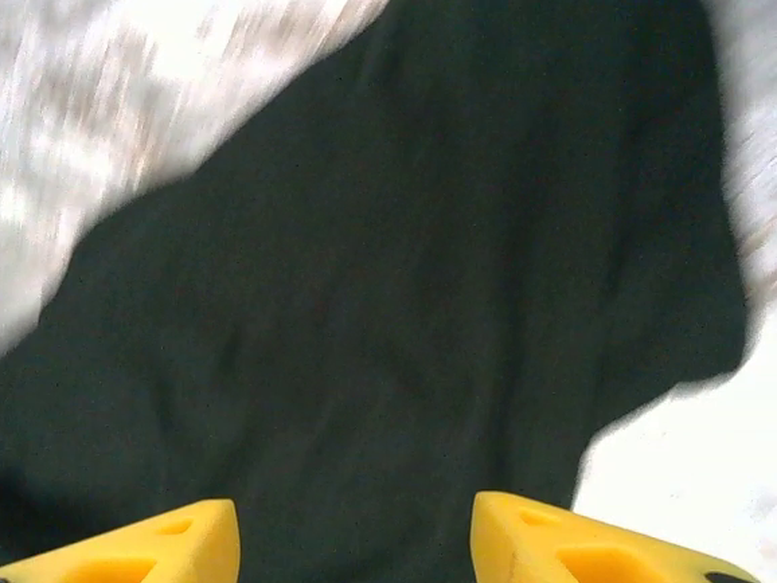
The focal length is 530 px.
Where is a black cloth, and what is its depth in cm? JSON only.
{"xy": [459, 254], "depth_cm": 24.8}
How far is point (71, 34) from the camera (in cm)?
35.3
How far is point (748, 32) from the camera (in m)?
0.214
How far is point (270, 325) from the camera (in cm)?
28.0
